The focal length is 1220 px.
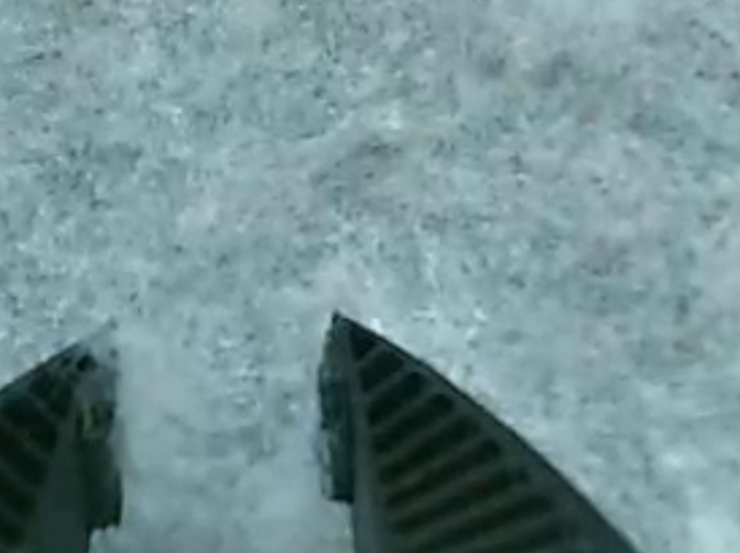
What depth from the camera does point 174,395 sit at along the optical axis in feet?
0.421

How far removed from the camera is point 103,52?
129 millimetres

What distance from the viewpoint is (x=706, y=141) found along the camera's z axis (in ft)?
0.439

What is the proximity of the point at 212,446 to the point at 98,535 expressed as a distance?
15 mm

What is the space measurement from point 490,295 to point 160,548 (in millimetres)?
43

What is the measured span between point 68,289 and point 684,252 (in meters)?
0.065

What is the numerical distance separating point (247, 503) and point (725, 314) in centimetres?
5.3

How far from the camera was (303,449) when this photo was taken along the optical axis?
130 mm

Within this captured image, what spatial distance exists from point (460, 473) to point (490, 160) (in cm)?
3.6

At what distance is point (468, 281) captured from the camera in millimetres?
131

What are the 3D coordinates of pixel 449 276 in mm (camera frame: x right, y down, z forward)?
(8, 0, 131)

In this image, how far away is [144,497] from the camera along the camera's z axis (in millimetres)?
128

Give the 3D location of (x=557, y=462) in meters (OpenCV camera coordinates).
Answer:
(0.019, 0.019, 0.132)

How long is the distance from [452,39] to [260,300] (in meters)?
0.035

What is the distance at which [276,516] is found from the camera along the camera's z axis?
0.129 metres

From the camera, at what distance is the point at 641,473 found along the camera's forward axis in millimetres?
132

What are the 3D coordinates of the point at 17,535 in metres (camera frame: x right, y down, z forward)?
(-0.028, 0.021, 0.097)

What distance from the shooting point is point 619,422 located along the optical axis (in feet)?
0.434
